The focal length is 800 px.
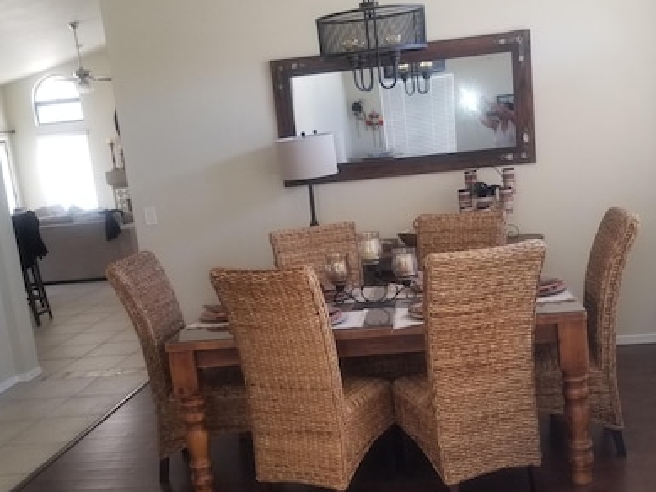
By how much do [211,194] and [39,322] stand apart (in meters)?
3.37

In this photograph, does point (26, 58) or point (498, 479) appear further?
point (26, 58)

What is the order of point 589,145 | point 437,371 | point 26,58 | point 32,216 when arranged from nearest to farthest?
point 437,371 → point 589,145 → point 32,216 → point 26,58

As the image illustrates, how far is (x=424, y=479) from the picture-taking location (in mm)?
3317

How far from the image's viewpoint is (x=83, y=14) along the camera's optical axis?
31.1 feet

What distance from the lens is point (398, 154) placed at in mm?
4984

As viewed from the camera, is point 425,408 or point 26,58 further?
point 26,58

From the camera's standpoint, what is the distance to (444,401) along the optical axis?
2.88 m

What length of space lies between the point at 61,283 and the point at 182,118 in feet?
19.0

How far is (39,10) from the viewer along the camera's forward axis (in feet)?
28.5

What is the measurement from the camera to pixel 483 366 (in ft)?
9.44

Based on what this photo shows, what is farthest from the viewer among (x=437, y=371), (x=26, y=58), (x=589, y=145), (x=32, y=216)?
(x=26, y=58)

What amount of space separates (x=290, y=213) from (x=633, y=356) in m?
2.27

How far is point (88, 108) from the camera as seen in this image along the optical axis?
1262cm

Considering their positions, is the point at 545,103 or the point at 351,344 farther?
the point at 545,103

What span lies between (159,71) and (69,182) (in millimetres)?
8326

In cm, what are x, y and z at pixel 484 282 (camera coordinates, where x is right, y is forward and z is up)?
(54, 275, -13)

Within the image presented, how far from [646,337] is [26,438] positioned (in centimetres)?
372

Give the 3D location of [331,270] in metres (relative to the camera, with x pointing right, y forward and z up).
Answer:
(0.01, 3.34, -0.10)

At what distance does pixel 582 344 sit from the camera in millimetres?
3017

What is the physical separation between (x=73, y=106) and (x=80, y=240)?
3569mm

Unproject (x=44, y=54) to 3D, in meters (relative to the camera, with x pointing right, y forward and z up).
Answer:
(-3.90, 11.30, 2.63)

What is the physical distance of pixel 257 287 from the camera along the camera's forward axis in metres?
2.81
